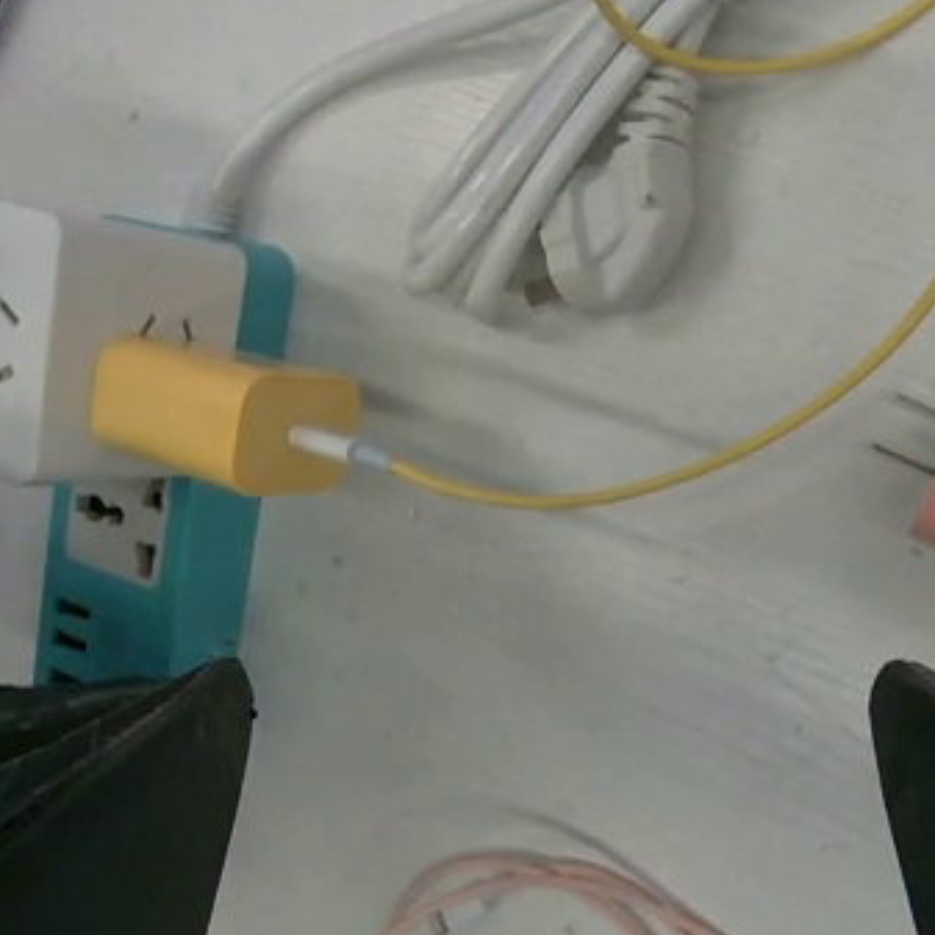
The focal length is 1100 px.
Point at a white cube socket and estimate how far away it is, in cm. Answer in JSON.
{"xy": [1, 303], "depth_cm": 23.2}
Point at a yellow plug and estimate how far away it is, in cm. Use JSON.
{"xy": [209, 414], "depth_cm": 22.8}
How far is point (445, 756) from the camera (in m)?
0.31
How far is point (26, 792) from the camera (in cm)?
9.6
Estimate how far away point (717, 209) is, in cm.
26.3
